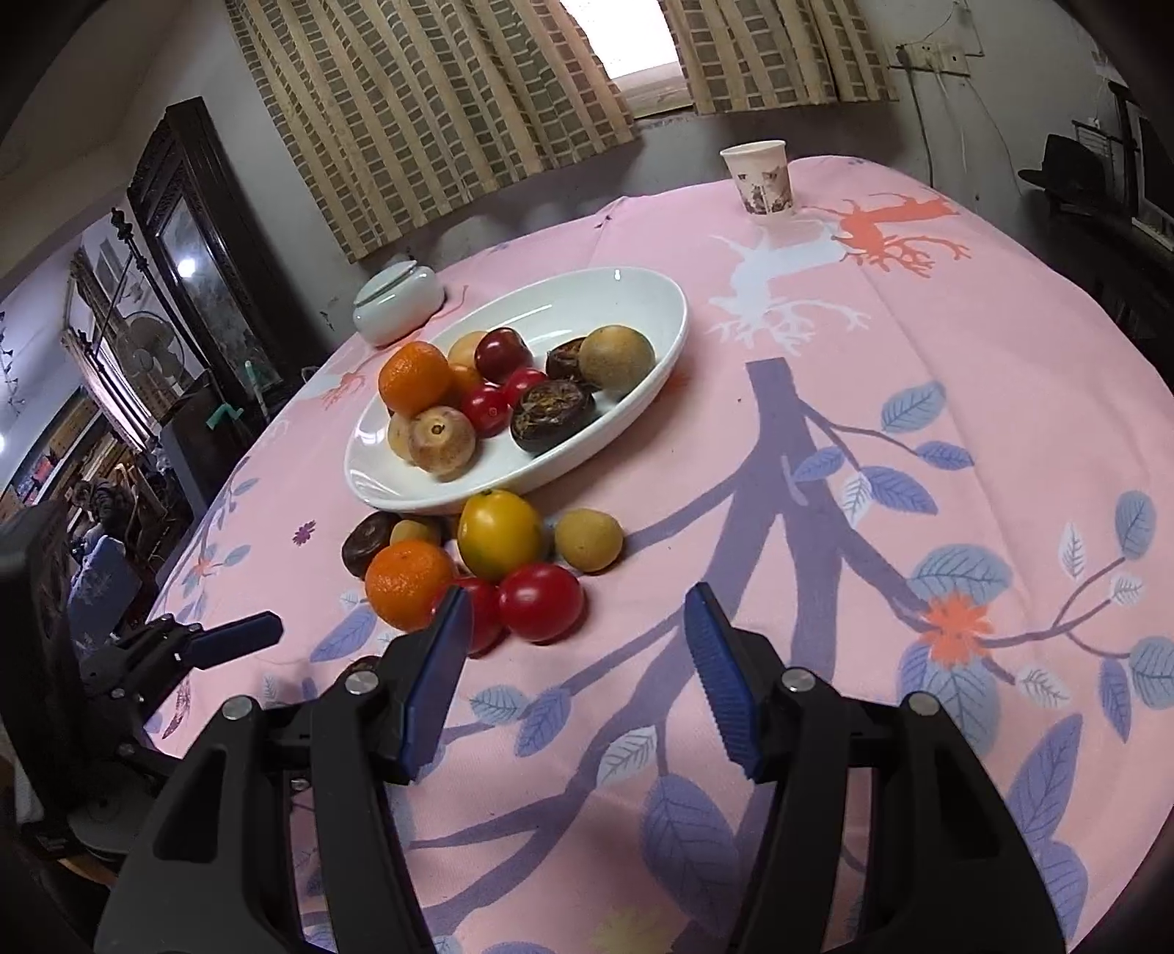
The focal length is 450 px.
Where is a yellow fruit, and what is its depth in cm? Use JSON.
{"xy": [499, 531], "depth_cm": 17.8}
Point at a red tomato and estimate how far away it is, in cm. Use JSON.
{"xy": [540, 604], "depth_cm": 15.9}
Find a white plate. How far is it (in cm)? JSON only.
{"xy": [560, 310], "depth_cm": 35.8}
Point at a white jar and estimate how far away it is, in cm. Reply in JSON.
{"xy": [405, 293], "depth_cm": 54.0}
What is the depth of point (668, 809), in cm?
10.8
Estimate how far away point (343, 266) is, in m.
1.252
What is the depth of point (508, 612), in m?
0.161
